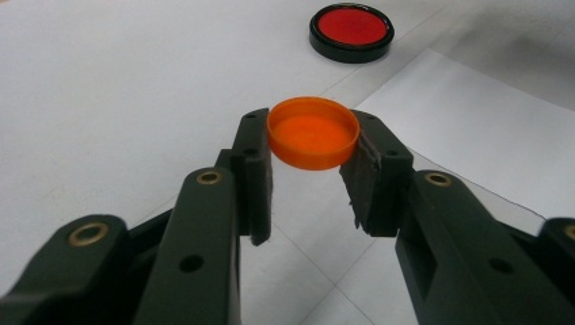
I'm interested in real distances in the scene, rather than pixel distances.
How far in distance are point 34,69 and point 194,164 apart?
6.42 inches

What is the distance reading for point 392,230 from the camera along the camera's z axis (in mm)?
90

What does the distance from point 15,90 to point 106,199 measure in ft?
0.426

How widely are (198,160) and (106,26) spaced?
18.0 centimetres

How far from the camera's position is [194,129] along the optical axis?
0.192 meters

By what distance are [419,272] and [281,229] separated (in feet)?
0.289

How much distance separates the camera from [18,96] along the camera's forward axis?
206 millimetres

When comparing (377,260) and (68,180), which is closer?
(377,260)

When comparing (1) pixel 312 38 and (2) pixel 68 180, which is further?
(1) pixel 312 38

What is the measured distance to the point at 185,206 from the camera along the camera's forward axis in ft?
0.220

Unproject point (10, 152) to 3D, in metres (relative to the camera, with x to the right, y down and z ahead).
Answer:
(-0.169, -0.006, 0.178)

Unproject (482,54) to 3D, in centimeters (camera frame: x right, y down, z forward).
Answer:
(16.0, -8.9, 24.0)

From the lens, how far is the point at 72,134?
0.187 meters

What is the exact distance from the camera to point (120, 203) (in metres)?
0.160

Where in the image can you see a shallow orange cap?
(312,136)

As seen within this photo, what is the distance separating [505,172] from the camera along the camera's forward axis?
0.174 meters

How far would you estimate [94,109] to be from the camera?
0.658 ft
